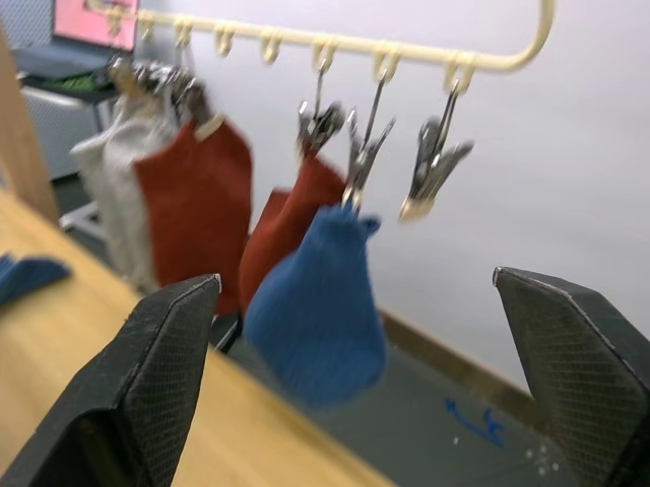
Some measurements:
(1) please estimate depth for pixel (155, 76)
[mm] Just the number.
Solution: 295
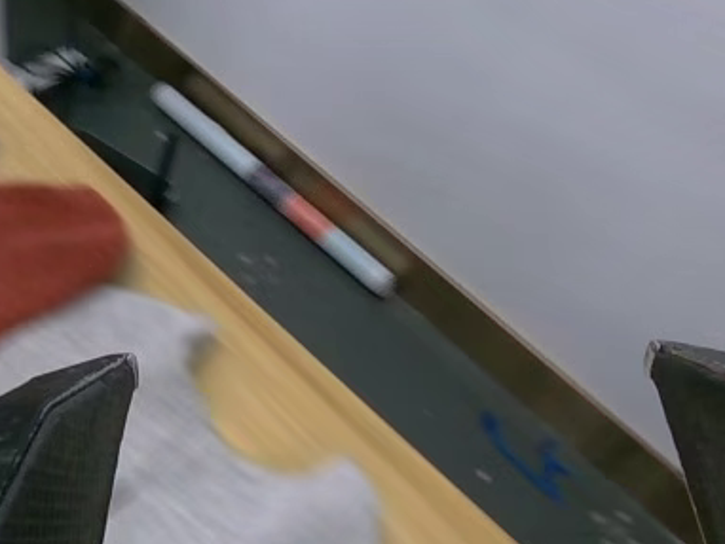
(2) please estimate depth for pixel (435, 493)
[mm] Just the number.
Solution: 298
